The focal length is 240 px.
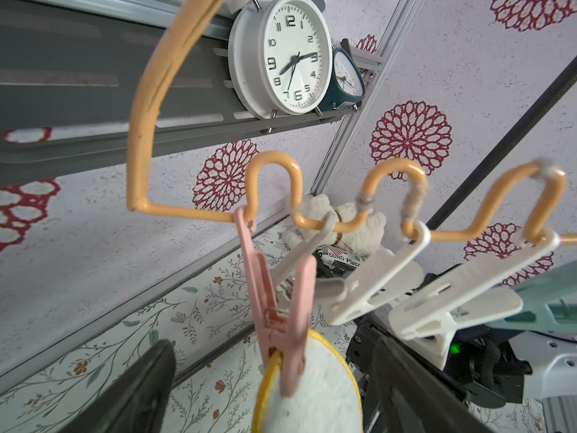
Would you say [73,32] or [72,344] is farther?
[72,344]

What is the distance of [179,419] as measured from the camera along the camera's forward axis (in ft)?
0.269

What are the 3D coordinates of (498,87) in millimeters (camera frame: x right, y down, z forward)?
(491, -282, 579)

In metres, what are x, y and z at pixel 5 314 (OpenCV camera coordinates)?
(-0.340, 0.110, 0.278)

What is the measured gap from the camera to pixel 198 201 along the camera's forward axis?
422 millimetres

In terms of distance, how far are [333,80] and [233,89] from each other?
0.155m

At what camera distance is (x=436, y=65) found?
63.3 cm

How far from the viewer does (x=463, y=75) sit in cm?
60.9

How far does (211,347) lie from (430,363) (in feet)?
1.083

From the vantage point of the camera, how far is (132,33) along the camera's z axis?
193mm

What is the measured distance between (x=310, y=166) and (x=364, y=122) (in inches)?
9.49

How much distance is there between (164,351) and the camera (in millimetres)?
77

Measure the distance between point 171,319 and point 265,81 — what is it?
0.387m

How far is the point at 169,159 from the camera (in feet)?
1.077

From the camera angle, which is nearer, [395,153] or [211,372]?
[211,372]

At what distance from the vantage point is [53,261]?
28.6 cm
